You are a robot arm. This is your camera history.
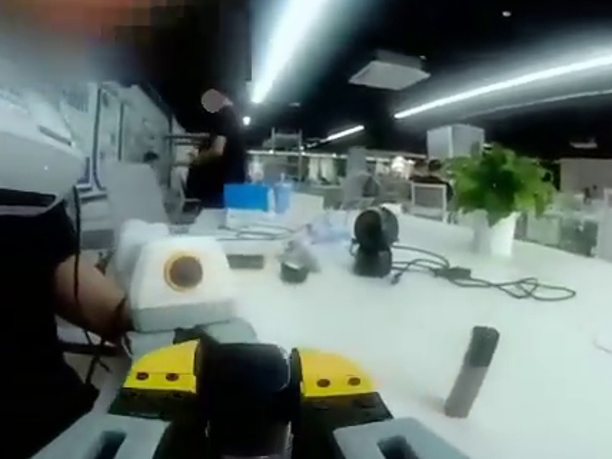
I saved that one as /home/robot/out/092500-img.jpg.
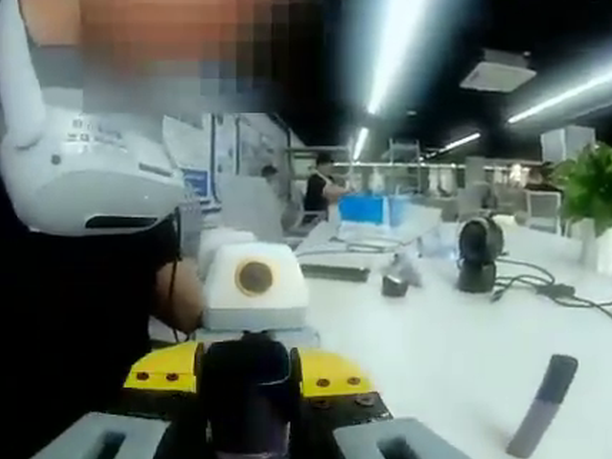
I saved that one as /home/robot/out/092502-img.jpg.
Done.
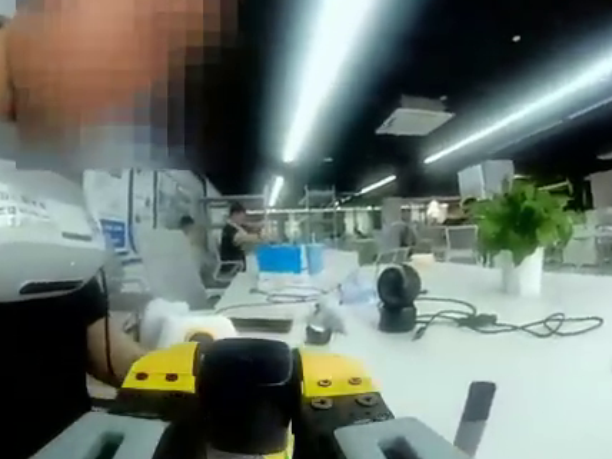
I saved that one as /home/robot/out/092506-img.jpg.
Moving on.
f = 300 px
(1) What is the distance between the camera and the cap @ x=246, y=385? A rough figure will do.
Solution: around 8 cm
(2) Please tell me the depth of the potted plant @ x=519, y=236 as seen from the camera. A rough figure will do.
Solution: around 65 cm
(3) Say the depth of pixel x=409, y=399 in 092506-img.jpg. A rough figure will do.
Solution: around 33 cm
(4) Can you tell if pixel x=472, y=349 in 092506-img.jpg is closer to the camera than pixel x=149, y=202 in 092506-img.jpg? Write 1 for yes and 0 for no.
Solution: 1
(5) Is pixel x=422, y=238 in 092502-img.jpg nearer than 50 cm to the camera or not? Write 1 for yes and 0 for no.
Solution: 0
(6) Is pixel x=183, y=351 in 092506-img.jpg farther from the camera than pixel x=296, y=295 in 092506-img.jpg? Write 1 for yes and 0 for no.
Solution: 0
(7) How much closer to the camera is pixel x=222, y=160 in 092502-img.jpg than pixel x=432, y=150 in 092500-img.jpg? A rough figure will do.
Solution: 162 cm
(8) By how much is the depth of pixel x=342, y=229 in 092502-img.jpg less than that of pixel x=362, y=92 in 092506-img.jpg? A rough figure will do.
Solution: 203 cm
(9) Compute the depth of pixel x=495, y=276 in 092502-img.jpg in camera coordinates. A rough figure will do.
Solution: around 51 cm
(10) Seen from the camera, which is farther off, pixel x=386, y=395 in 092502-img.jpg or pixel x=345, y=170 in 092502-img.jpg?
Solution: pixel x=345, y=170 in 092502-img.jpg
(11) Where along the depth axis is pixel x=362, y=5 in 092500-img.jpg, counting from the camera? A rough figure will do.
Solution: around 224 cm
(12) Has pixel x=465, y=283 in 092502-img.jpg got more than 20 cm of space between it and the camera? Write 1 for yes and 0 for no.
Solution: 1
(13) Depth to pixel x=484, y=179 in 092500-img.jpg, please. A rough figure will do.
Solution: around 71 cm
